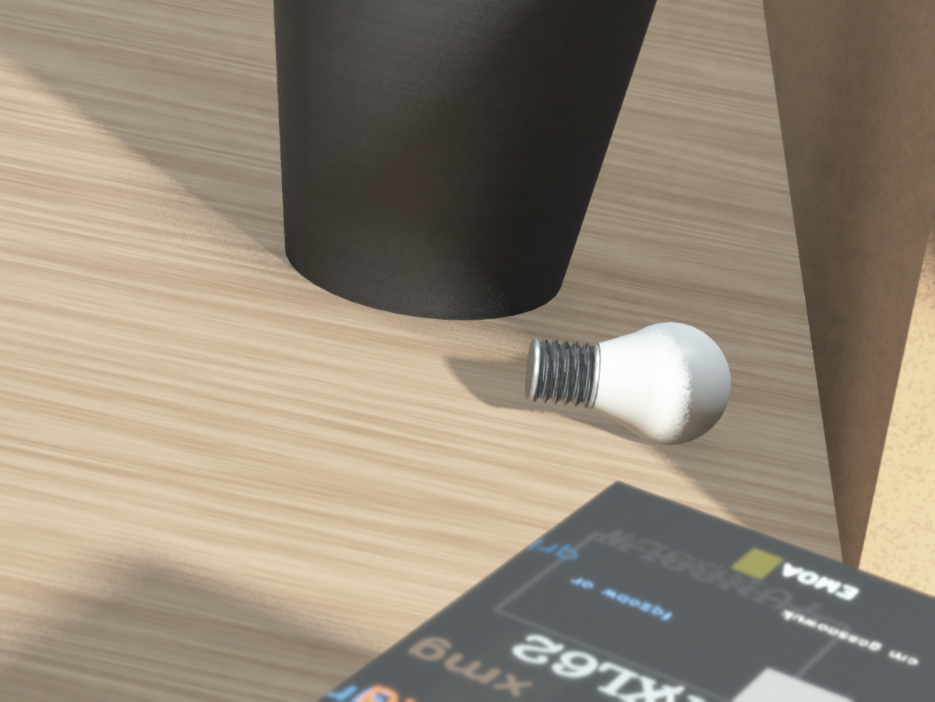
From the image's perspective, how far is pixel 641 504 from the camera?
1.245ft

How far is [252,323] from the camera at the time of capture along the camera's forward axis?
585 mm

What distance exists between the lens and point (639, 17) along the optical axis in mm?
585

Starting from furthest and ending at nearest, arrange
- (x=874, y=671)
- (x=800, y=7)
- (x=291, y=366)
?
1. (x=800, y=7)
2. (x=291, y=366)
3. (x=874, y=671)

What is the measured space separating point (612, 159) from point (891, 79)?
151mm

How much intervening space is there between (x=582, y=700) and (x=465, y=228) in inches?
10.31

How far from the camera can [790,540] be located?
1.745 ft

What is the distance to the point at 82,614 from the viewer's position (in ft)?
1.561

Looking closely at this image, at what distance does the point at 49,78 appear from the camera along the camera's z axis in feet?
2.276

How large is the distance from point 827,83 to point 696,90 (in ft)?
0.334

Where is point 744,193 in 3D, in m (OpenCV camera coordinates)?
(0.062, -0.035, 0.686)

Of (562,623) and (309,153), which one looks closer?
(562,623)

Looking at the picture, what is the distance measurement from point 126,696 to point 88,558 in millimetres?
42

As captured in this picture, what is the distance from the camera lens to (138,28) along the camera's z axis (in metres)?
0.734

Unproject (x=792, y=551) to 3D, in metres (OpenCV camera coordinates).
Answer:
(0.039, 0.024, 0.373)

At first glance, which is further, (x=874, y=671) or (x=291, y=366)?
(x=291, y=366)

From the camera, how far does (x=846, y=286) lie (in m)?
0.571

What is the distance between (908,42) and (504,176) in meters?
0.087

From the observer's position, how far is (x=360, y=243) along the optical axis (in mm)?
594

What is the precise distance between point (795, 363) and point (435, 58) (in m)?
0.097

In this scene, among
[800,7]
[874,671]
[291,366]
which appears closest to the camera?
[874,671]

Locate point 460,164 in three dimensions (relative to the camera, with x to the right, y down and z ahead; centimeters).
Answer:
(-0.1, -3.5, 58.0)

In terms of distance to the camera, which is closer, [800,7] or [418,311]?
[418,311]
